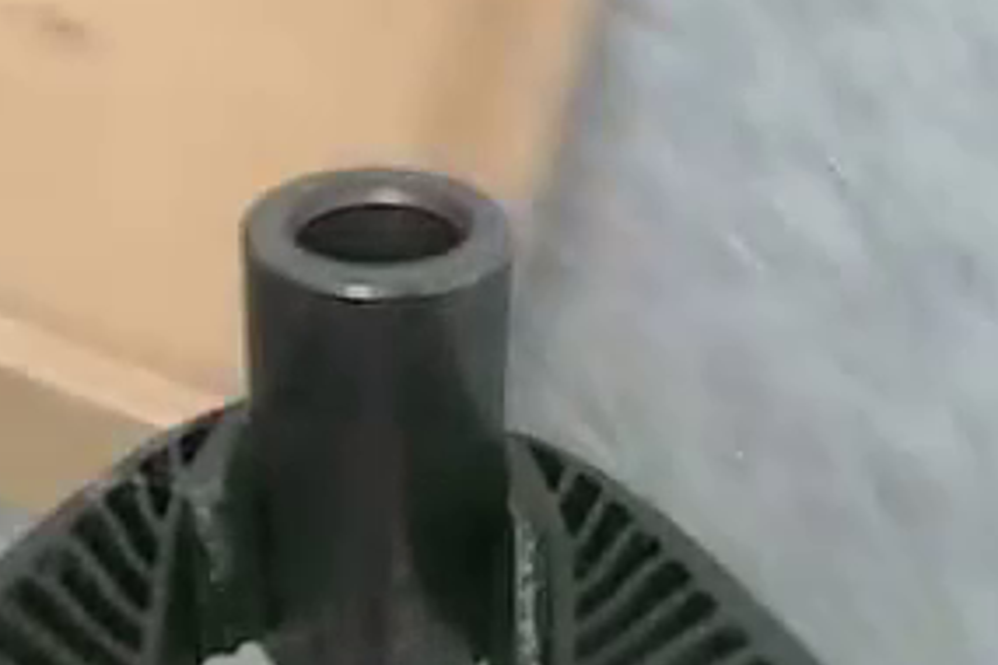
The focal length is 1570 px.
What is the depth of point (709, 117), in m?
0.31
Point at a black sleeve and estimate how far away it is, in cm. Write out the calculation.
Position in the image: (372, 428)
Endpoints: (206, 440), (504, 432)
Apparent span = sqrt((504 - 206)^2 + (440 - 432)^2) = 298 px
True span: about 2.3 cm
Depth = focal length * true span / apparent span = 1570 * 2.3 / 298 = 12.1 cm
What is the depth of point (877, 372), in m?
0.29
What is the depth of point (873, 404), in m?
0.29
